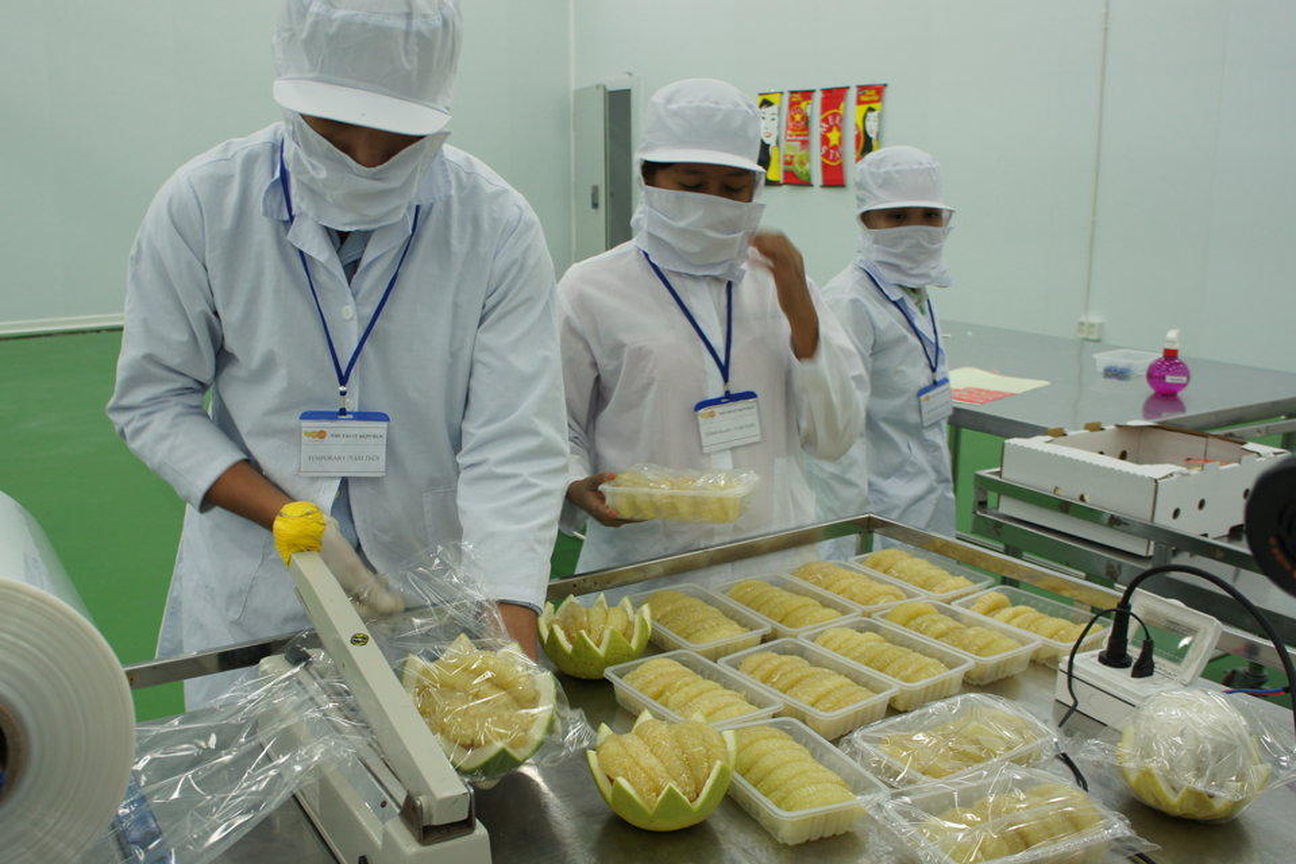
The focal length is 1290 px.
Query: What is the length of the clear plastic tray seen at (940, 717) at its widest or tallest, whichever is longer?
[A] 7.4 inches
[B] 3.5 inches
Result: A
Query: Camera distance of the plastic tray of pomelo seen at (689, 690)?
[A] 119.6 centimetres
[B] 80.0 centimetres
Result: A
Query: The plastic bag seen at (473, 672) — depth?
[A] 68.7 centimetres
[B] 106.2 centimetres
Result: B
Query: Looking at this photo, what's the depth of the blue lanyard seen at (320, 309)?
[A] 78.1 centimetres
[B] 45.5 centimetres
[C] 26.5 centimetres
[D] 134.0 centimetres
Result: D
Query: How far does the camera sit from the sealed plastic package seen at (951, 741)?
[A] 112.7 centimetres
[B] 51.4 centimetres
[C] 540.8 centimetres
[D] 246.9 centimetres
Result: A
